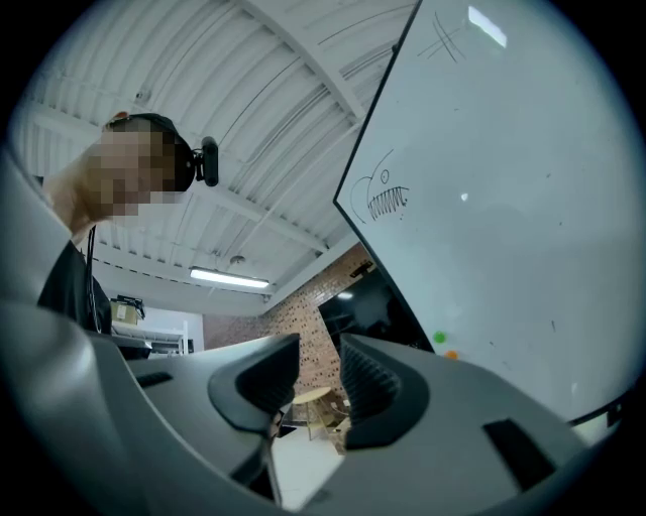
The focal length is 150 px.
At what distance from the camera does pixel x=253, y=156 appear, in feet?
Answer: ~4.2 feet
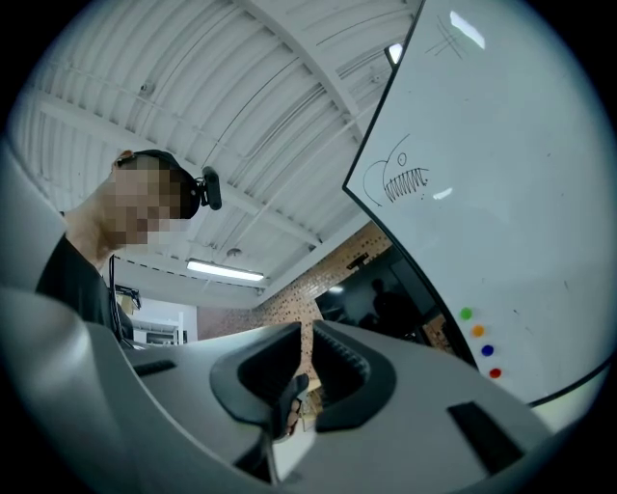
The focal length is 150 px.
At what distance from the camera does pixel x=344, y=143 appear, in feet?
Answer: ~5.1 feet
